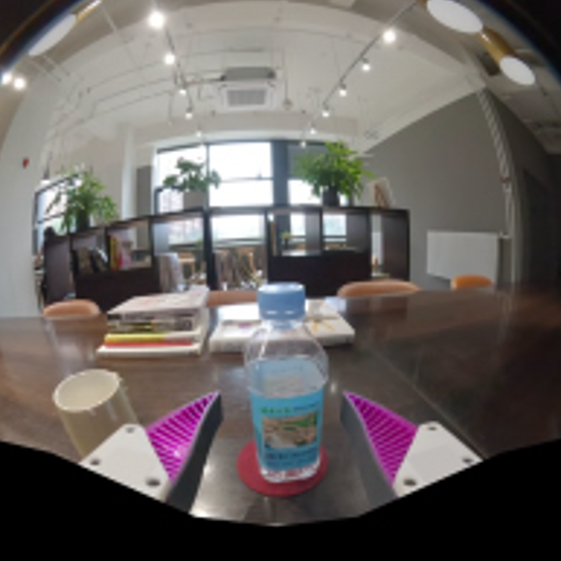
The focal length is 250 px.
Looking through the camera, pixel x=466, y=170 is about two hundred fifty-five centimetres away.
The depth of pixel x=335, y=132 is five hundred forty-three centimetres.
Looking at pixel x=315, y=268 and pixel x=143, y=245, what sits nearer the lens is pixel x=315, y=268.
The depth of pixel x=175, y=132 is five hundred seventeen centimetres.
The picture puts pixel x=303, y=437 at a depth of sixteen centimetres.
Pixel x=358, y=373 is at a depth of thirty-seven centimetres.
